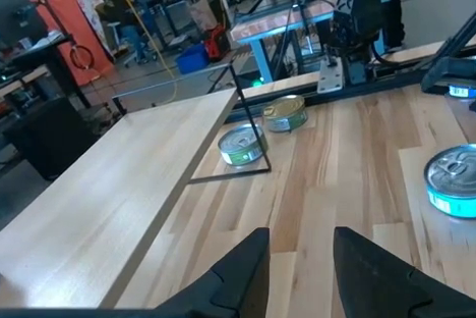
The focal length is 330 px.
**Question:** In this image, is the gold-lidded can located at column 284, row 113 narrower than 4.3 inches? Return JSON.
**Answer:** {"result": true}

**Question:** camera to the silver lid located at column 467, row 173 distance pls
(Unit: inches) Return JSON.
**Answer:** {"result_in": 13.8}

